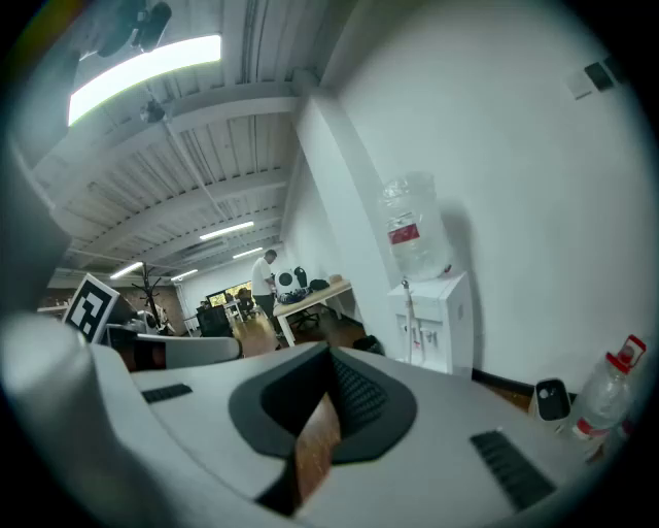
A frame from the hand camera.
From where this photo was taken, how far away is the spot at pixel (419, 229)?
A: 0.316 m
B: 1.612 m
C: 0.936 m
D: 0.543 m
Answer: D
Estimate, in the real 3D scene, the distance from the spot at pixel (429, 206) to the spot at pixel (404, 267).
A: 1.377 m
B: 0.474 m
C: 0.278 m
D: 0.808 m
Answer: C
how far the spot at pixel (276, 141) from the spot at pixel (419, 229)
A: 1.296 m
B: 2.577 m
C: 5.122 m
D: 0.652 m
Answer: B
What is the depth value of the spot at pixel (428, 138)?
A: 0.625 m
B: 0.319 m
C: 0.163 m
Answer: A
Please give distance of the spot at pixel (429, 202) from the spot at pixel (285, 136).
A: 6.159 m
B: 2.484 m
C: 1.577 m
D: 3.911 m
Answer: B
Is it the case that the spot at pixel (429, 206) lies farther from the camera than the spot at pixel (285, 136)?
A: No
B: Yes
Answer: A
